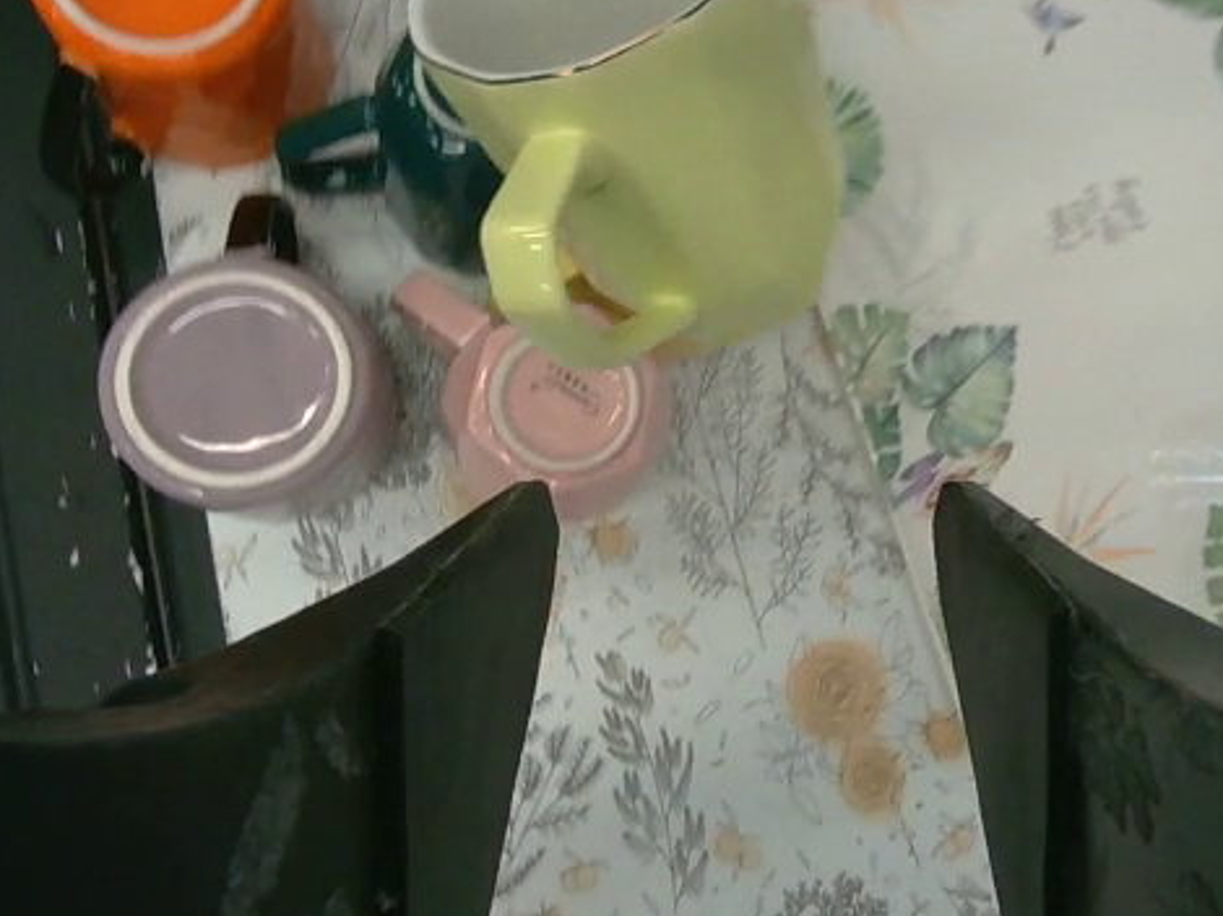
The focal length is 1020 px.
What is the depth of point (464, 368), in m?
0.328
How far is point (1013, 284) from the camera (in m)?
0.488
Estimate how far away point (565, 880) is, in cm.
40.5
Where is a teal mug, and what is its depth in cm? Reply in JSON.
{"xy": [394, 139], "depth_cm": 33.8}
